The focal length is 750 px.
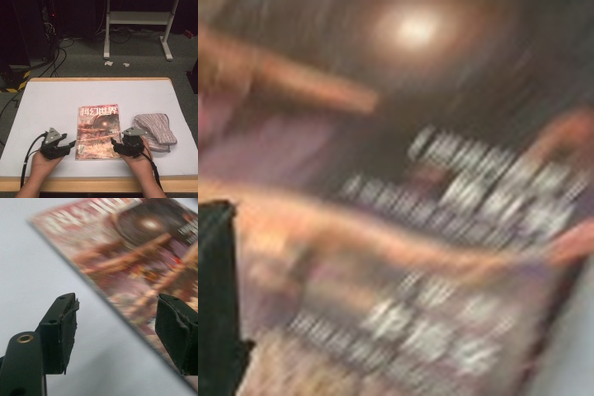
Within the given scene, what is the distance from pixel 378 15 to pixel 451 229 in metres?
0.069

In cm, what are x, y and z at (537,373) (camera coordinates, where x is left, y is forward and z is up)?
(-2.5, 13.1, -3.1)

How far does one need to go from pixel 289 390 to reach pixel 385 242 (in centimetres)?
3.6

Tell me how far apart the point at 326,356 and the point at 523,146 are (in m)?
0.063

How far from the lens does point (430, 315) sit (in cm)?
14.0

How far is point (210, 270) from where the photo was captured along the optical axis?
0.278ft

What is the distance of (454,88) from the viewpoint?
17.6 centimetres

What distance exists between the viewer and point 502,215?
0.500 feet

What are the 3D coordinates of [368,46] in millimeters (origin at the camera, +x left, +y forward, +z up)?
(7, 188, 37)

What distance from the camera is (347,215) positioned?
0.513 feet

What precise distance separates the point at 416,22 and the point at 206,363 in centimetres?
12.9

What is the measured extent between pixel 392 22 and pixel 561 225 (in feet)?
0.244

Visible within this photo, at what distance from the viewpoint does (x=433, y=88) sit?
177 mm

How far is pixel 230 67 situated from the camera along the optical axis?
0.186 metres

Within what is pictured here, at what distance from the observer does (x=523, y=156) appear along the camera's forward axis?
0.530 feet

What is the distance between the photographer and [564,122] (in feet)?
0.544

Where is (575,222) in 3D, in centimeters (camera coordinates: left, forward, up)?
(-3.6, 14.9, -0.5)
